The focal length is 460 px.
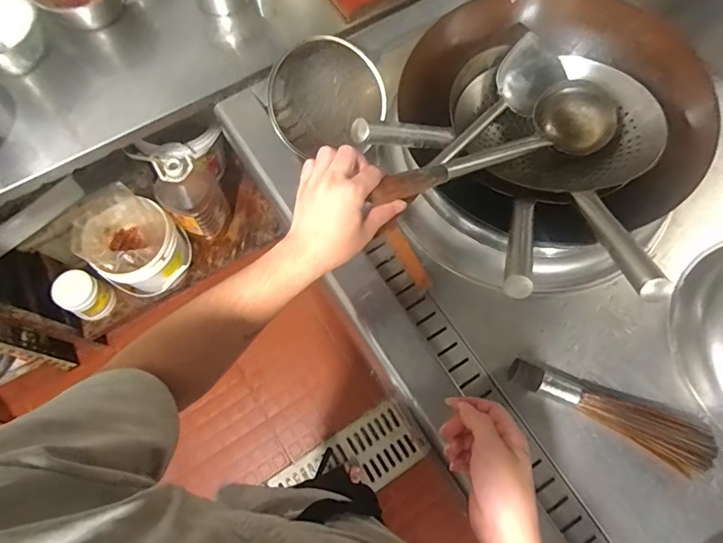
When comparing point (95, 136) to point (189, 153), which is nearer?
point (95, 136)

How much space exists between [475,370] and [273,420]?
92.7 cm

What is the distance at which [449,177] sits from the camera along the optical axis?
22.86 inches

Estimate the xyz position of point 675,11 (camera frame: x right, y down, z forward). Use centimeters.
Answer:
(61.4, -50.9, 89.6)

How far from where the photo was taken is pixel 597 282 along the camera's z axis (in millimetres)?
778

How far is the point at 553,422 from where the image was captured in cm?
69.8

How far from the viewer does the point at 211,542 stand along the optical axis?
0.26 metres

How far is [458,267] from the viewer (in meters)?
0.78

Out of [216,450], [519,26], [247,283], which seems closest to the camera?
[247,283]

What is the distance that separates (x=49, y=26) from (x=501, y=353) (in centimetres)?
100.0

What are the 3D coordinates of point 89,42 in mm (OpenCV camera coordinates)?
(-541, -454, 909)

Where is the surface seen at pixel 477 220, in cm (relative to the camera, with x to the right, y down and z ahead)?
(21.0, -9.2, 82.4)

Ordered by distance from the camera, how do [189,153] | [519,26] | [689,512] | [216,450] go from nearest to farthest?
1. [689,512]
2. [519,26]
3. [189,153]
4. [216,450]

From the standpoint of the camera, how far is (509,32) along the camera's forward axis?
2.694 ft

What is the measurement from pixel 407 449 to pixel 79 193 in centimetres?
121.1

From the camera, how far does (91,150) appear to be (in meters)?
0.82

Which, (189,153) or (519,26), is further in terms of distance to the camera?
(189,153)

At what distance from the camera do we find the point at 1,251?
1.23 meters

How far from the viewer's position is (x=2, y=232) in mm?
1179

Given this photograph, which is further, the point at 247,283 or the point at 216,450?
the point at 216,450

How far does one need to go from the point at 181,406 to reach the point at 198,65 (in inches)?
26.96

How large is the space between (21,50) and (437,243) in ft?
2.71

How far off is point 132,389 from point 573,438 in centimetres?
62.0
